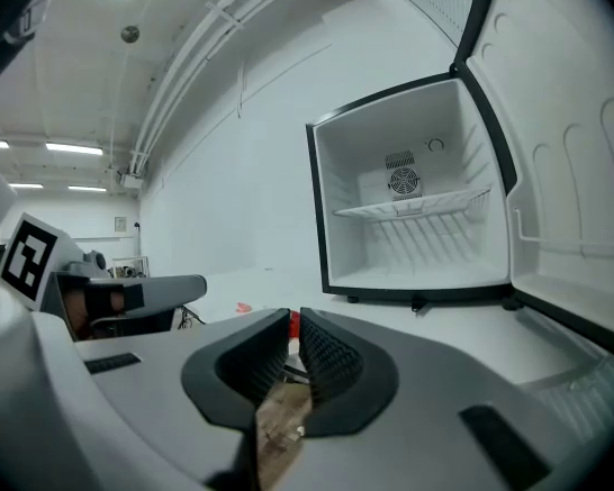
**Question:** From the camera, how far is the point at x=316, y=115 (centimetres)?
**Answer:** It's roughly 78.4cm from the lens.

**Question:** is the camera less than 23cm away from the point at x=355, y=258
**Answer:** no

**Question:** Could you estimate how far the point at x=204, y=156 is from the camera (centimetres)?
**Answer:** The point at x=204, y=156 sits about 150.2cm away.

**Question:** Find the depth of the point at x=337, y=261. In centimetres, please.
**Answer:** Roughly 42.1cm from the viewpoint.

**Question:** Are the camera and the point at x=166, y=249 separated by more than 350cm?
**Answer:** no

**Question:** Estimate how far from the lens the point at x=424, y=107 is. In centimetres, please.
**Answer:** Around 28.2cm.

